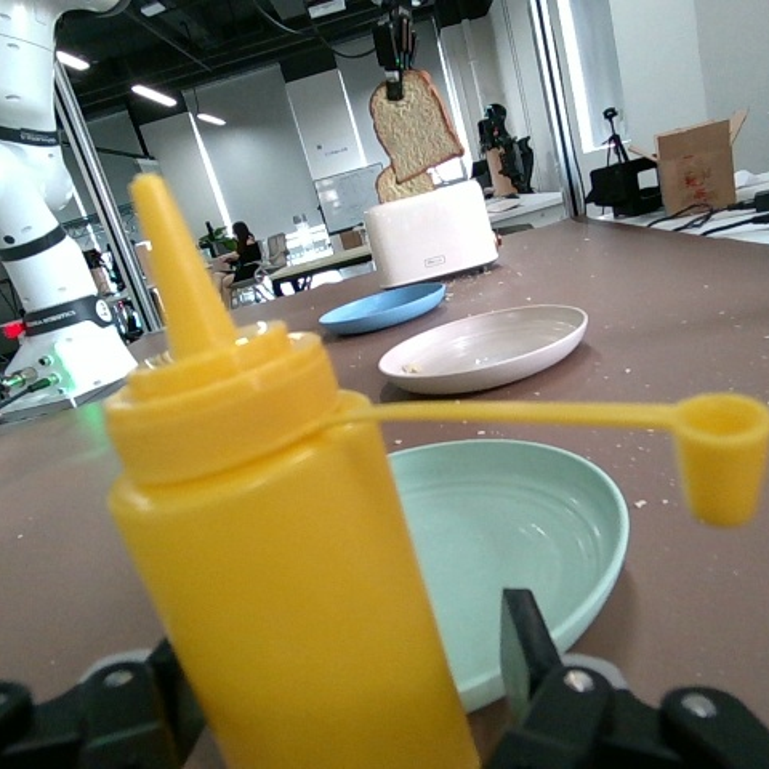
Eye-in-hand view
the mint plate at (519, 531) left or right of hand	right
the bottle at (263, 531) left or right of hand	left
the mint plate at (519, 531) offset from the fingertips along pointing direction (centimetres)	13
